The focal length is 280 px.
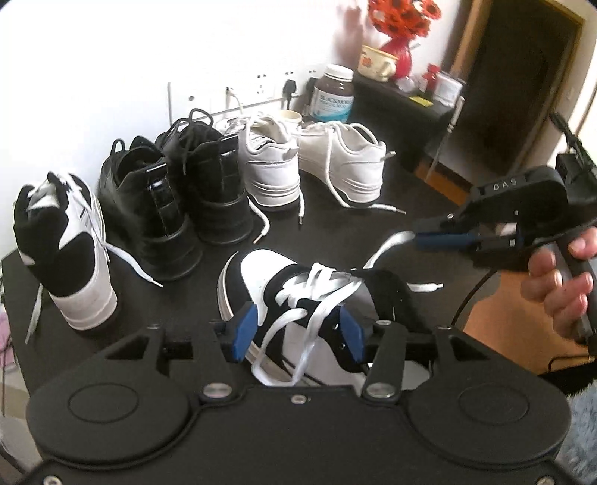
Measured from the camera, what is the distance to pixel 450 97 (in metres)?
0.616

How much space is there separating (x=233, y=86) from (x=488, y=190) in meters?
0.507

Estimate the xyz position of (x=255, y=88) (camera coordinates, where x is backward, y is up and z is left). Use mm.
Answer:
(-541, 337, 94)

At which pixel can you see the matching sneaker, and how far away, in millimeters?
(63, 242), 183 millimeters

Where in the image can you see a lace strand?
(391,240)

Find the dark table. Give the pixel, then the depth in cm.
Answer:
(335,230), 43.5 cm

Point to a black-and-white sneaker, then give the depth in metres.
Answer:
[268, 275], 0.255 metres

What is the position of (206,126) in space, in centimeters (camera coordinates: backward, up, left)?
(-34.7, 15.9, 12.7)

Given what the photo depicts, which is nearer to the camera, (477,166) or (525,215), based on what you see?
(525,215)

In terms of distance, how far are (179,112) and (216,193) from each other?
0.248m

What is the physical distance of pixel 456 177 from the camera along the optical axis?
224.5 centimetres

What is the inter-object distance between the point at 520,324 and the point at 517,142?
2039 mm

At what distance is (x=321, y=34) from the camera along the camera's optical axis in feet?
1.857

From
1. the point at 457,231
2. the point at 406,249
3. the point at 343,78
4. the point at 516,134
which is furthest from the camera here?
the point at 516,134

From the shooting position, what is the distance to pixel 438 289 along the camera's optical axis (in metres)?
0.388

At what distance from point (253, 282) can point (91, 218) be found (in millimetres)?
214

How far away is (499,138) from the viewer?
90.47 inches

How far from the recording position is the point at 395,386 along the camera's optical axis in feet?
0.195

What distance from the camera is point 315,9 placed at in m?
0.496

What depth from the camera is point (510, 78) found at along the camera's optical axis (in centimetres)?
185.6

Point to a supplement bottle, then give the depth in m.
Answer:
(334, 94), 0.589 m
